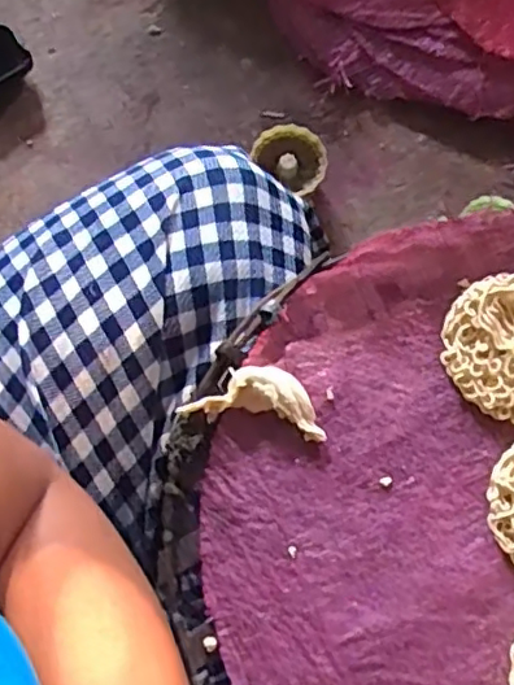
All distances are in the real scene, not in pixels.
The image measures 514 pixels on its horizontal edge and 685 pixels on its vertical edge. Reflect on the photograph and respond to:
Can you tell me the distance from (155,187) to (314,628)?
0.258m

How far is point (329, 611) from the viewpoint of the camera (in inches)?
14.49

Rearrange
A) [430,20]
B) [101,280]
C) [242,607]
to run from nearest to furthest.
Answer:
[242,607] < [101,280] < [430,20]

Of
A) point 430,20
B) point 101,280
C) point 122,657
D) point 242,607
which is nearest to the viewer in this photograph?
point 122,657

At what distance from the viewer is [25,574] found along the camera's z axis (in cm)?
30.3

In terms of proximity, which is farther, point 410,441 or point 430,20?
point 430,20

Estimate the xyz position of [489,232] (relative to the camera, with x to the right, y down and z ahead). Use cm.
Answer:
(12.7, -6.0, 39.2)

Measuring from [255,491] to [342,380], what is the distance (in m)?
0.074

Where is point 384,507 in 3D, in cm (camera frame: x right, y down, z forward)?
(6.6, 8.5, 38.0)

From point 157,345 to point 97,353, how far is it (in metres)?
0.033

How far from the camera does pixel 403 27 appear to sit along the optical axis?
62.1 cm

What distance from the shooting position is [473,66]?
620 mm

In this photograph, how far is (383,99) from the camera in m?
0.638

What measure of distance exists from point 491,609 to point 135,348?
0.747 ft

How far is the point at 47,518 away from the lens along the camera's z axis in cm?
32.2

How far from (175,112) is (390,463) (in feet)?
1.326

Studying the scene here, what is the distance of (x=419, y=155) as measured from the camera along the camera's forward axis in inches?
25.17

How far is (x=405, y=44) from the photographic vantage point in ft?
2.049

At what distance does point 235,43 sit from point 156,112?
10.1 cm

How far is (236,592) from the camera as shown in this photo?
1.213ft

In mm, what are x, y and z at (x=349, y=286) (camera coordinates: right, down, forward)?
(51, -32, 396)

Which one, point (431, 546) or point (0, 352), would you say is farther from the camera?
point (0, 352)

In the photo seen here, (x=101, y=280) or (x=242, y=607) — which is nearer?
(x=242, y=607)
